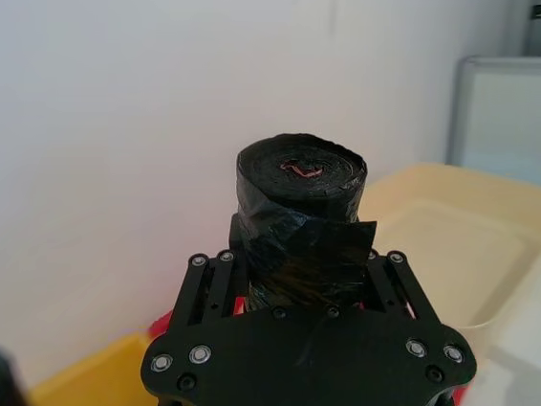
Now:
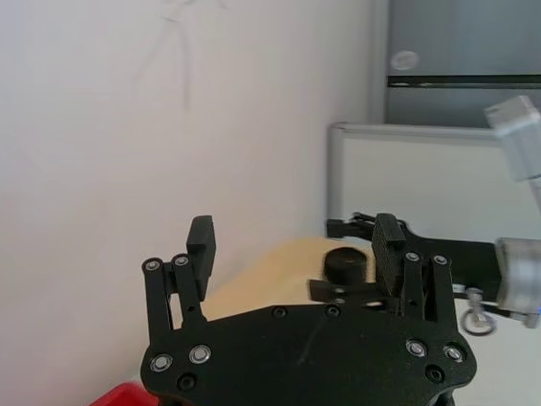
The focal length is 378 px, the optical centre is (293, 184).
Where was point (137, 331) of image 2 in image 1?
hidden
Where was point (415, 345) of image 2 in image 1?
on the gripper
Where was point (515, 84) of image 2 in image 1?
out of view
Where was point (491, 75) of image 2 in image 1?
out of view
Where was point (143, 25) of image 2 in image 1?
out of view
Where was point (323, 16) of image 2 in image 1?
out of view
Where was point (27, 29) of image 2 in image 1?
out of view
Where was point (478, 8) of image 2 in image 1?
out of view
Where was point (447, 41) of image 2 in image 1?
out of view
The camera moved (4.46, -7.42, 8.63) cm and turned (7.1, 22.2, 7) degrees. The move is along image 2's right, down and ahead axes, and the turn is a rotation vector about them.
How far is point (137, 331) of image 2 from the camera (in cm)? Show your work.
Match in image 1: hidden, so can't triangulate
Depth by eye ≈ 47.7 cm
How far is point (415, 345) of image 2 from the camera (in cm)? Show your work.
Match in image 1: it moves with the camera, so can't triangulate
Depth by eye ≈ 11.9 cm
